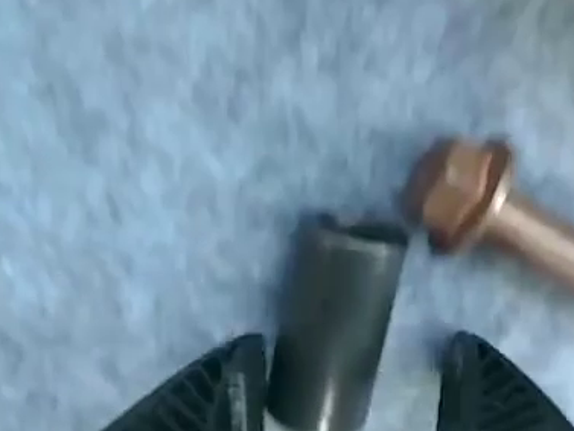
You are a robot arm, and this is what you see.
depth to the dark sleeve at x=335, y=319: 116 millimetres
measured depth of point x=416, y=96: 114 millimetres
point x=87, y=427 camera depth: 136 millimetres
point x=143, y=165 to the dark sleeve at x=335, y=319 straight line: 42 millimetres
